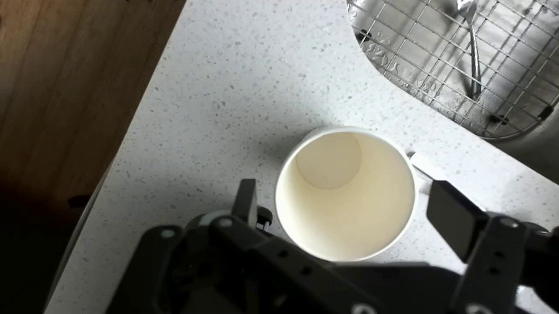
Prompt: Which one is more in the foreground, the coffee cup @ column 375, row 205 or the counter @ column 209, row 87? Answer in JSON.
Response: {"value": "coffee cup"}

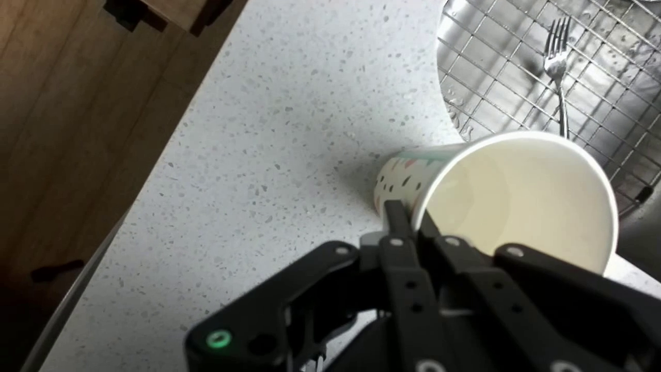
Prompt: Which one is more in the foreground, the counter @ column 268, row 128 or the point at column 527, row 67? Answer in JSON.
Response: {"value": "counter @ column 268, row 128"}

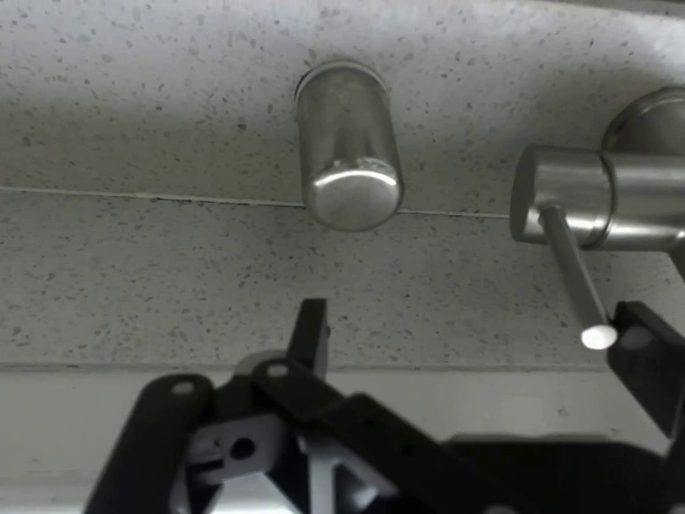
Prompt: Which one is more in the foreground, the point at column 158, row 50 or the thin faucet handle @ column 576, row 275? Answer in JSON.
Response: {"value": "thin faucet handle @ column 576, row 275"}

